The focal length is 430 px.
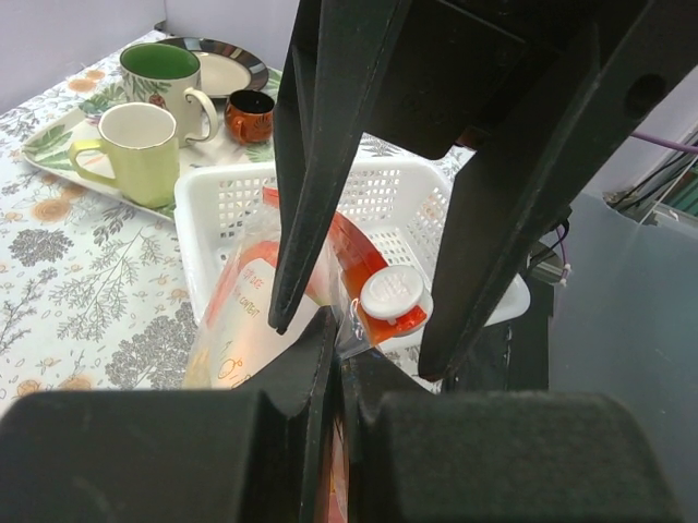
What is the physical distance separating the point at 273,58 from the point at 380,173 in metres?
0.467

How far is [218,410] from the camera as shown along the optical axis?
0.033 meters

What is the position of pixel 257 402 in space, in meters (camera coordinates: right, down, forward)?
(-0.007, 0.011, 0.034)

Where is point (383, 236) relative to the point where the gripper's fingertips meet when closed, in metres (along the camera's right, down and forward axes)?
(0.064, -0.060, 0.478)

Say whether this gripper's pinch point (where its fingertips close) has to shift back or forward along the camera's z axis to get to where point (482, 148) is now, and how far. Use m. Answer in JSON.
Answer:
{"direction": "back", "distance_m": 0.023}

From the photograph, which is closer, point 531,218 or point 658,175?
point 531,218

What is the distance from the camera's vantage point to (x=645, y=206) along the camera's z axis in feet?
2.701

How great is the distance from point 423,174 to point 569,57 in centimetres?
50.0

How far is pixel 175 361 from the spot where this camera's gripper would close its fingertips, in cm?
34.8

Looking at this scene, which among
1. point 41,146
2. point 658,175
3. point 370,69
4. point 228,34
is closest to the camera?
point 370,69

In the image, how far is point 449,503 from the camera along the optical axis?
0.029m

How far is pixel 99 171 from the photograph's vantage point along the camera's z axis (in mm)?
547

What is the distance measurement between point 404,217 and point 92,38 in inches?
24.64

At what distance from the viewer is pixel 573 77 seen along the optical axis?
9.4 centimetres

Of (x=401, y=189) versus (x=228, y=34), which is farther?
(x=228, y=34)

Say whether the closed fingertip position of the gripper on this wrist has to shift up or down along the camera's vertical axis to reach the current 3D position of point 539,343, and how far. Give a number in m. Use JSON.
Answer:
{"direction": "down", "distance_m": 0.087}

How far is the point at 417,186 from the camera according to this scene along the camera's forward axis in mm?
599

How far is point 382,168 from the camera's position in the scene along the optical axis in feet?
1.880

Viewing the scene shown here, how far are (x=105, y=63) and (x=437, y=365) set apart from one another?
870mm

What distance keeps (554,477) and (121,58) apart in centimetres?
67.8

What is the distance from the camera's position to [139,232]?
1.752 ft

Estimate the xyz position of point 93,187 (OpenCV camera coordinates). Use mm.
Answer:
(-317, -100, 543)

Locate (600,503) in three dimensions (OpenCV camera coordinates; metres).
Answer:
(0.018, 0.016, 0.029)

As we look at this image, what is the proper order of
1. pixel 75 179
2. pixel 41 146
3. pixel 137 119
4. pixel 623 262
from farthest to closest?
pixel 623 262 → pixel 41 146 → pixel 75 179 → pixel 137 119

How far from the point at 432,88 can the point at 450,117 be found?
0.012 metres

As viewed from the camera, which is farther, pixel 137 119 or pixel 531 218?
pixel 137 119

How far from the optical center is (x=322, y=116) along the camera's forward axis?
91 mm
